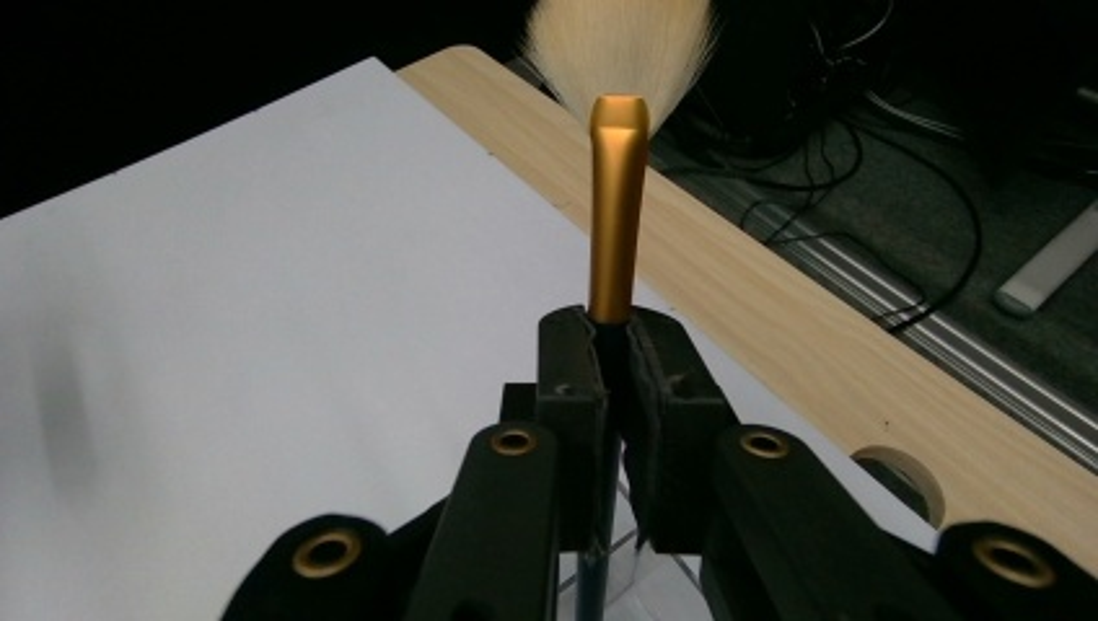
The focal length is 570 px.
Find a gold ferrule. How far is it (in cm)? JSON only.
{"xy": [620, 115], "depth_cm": 8.4}
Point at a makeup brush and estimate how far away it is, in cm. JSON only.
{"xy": [615, 50], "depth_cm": 8.6}
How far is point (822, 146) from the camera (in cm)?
147.1
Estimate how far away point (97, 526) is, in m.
0.294
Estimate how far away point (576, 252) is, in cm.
37.9
